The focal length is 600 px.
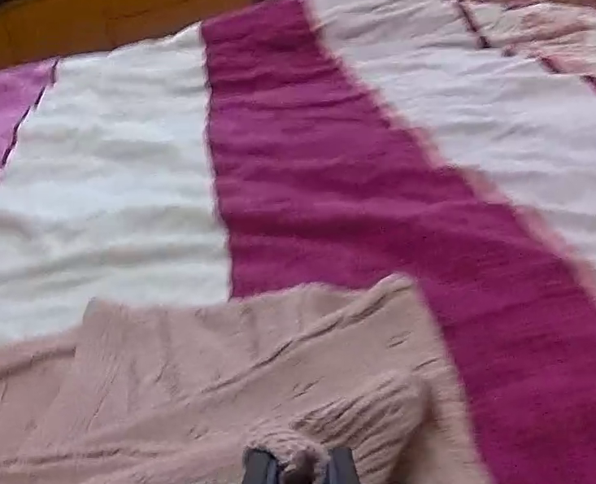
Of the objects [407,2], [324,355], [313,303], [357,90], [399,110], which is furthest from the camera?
[407,2]

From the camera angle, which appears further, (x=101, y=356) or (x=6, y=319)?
(x=6, y=319)

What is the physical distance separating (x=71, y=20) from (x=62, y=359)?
219.3 centimetres

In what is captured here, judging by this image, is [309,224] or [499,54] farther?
[499,54]

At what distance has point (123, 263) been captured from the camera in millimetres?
425

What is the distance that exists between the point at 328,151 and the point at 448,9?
1.614 feet

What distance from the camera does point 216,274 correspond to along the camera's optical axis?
381 millimetres

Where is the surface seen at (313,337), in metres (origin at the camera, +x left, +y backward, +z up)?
(-0.007, -0.281, -0.044)

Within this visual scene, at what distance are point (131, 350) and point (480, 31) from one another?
744 mm

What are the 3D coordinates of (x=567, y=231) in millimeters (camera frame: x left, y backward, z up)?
(-158, -334, 9)

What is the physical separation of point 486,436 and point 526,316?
0.254ft

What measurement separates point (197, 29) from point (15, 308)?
30.19 inches

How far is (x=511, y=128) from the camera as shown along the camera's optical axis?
507mm

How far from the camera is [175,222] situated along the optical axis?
46.7cm

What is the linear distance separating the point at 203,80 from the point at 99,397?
2.216 ft

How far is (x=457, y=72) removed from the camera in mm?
699

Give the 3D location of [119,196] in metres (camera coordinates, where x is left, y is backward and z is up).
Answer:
(0.170, -0.567, 0.046)

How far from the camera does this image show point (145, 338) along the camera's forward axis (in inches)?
12.66

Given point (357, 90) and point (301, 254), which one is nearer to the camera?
point (301, 254)

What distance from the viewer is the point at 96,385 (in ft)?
0.97

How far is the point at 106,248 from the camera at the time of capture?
44.0cm

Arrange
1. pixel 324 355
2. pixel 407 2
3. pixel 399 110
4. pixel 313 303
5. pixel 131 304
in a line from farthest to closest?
pixel 407 2
pixel 399 110
pixel 131 304
pixel 313 303
pixel 324 355

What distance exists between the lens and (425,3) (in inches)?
35.66
